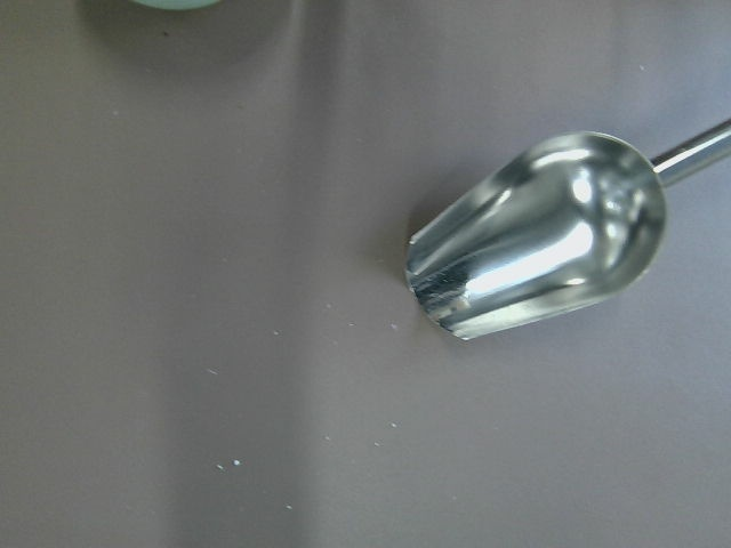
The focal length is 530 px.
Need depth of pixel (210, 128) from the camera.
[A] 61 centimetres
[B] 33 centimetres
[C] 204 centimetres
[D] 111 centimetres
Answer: [B] 33 centimetres
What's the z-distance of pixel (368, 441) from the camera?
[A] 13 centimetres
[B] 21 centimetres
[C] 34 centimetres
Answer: [C] 34 centimetres
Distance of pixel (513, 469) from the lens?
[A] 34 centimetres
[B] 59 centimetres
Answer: [A] 34 centimetres
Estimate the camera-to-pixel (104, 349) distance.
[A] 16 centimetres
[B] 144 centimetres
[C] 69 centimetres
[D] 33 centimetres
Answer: [D] 33 centimetres
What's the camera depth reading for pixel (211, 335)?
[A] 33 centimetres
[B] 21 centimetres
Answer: [A] 33 centimetres
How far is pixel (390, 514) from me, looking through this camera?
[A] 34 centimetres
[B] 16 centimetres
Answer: [A] 34 centimetres
